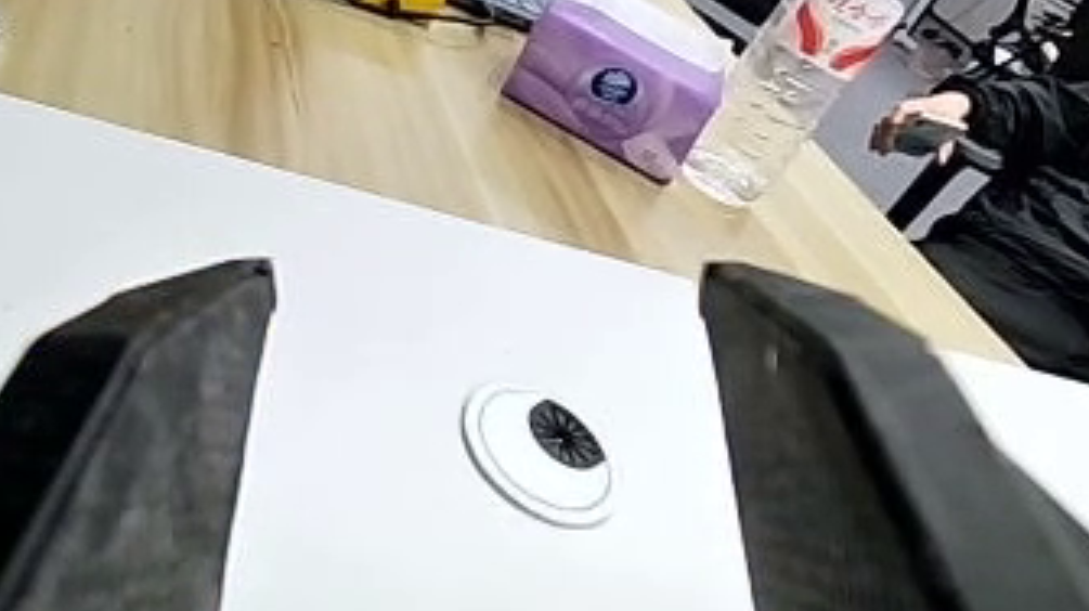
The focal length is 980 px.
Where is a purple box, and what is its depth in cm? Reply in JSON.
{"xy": [609, 69], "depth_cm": 59.2}
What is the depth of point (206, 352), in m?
0.082
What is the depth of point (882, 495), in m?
0.062
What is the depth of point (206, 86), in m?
0.439
